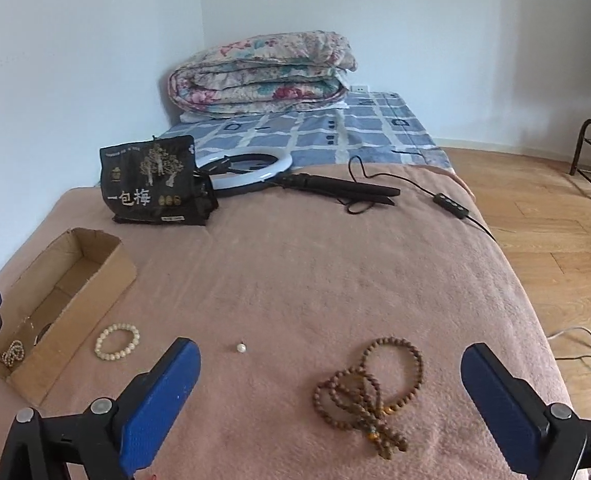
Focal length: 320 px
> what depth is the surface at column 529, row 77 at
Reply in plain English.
The camera is separated from the surface at column 529, row 77 by 48.7 inches.
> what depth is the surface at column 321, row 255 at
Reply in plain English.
The camera is separated from the surface at column 321, row 255 by 16.7 inches.
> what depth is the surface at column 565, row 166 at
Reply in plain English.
The camera is separated from the surface at column 565, row 166 by 54.3 inches.
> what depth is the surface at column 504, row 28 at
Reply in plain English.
The camera is separated from the surface at column 504, row 28 by 44.1 inches.
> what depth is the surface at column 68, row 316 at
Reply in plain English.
The camera is separated from the surface at column 68, row 316 by 11.8 inches.
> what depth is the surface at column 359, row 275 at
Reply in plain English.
The camera is separated from the surface at column 359, row 275 by 15.1 inches.
